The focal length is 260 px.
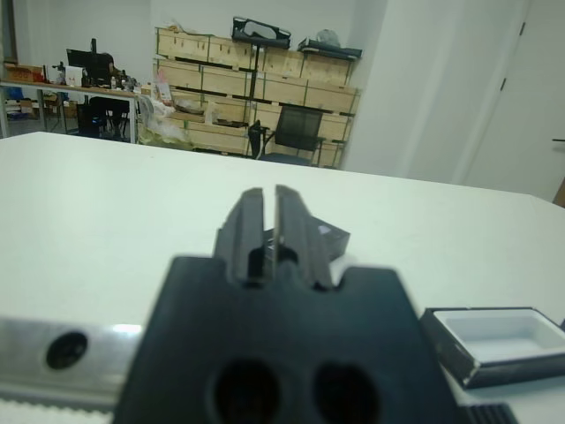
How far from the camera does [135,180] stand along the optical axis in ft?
1.338

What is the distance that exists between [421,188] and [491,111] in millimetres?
1975

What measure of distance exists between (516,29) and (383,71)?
90.5 centimetres

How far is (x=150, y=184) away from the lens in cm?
40.3

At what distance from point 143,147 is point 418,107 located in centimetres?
219.9

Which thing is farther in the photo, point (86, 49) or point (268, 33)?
point (86, 49)

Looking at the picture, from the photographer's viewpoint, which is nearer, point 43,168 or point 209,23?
point 43,168

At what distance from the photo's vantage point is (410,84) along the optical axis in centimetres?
204.8

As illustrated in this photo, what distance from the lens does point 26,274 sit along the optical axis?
0.192 meters

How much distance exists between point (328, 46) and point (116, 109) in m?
2.182

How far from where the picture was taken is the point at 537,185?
4.936ft

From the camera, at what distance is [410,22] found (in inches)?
75.69

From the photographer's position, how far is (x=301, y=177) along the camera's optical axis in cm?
56.5

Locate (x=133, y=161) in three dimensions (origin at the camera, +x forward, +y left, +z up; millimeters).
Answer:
(510, 261, 102)

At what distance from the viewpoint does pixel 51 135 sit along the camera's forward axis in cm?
61.4

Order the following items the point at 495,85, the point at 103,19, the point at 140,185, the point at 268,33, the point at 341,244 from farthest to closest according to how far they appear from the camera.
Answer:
1. the point at 103,19
2. the point at 268,33
3. the point at 495,85
4. the point at 140,185
5. the point at 341,244

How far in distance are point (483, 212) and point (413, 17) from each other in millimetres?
2128

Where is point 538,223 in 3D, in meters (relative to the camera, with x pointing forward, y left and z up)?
(0.491, -0.524, -0.020)

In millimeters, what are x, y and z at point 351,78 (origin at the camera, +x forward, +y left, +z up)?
(2476, -805, 1287)

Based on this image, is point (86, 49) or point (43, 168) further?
point (86, 49)

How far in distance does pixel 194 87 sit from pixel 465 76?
229.4cm

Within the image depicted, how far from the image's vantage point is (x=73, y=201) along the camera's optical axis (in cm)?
31.2

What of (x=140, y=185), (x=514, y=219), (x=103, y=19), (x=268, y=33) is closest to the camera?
(x=140, y=185)
